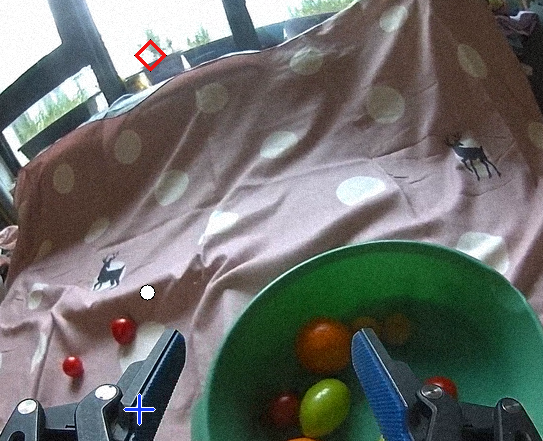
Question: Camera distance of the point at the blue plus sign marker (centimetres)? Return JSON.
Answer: {"answer_cm": 6}

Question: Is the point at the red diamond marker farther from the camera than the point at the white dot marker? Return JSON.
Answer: {"answer": true}

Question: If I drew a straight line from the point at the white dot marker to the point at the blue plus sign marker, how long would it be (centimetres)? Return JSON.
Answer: {"answer_cm": 27}

